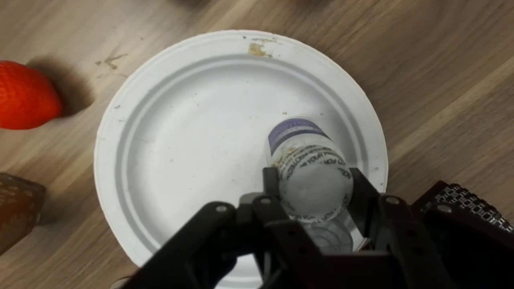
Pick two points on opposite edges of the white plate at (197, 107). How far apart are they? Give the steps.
Physical span ≈ 19.9 cm
Opposite edges: (95, 173), (363, 91)
Apparent span = √((363 - 95)² + (173 - 91)²) = 280 px
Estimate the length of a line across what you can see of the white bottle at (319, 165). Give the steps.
Physical span ≈ 3.5 cm
Opposite edges: (279, 179), (342, 158)
Apparent span = √((342 - 279)² + (179 - 158)²) = 66 px
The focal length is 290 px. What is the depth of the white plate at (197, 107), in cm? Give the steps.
Distance = focal length × physical span / apparent span = 290 × 19.9 / 280 = 20.6 cm
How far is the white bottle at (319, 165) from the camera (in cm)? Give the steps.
Distance = focal length × physical span / apparent span = 290 × 3.5 / 66 = 15.4 cm
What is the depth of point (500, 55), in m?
0.21
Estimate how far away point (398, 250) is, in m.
0.09
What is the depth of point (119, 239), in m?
0.23
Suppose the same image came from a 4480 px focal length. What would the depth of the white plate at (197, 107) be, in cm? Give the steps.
Distance = focal length × physical span / apparent span = 4480 × 19.9 / 280 = 318.4 cm
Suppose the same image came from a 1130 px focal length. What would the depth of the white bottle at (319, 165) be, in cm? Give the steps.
Distance = focal length × physical span / apparent span = 1130 × 3.5 / 66 = 59.9 cm
